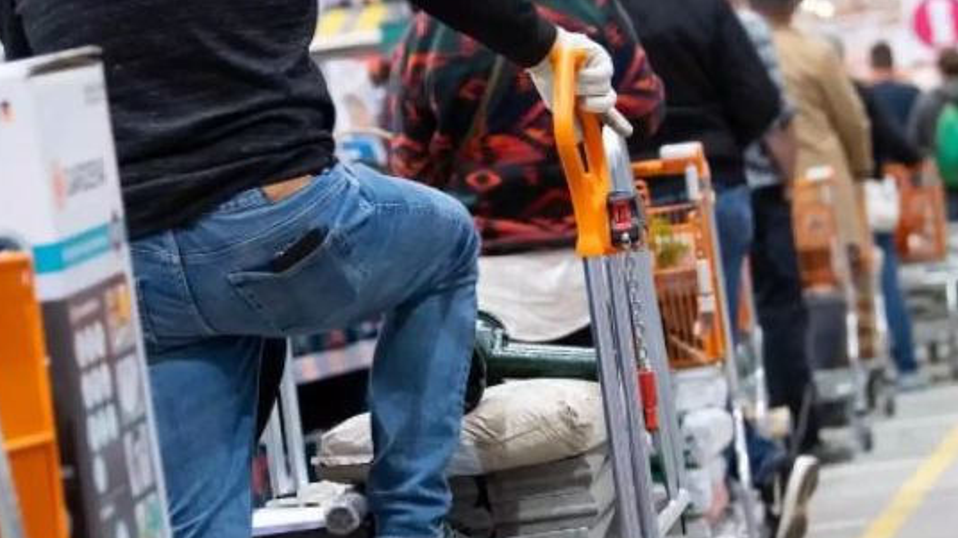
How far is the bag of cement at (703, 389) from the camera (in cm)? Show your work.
Opposite edges: (674, 389), (728, 389)
Real size ≈ 13.9 cm
Size in pixels = 728 - 674 = 54 px
Focal length ≈ 2800 px
Depth = focal length * real size / size in pixels = 2800 * 13.9 / 54 = 720.7 cm
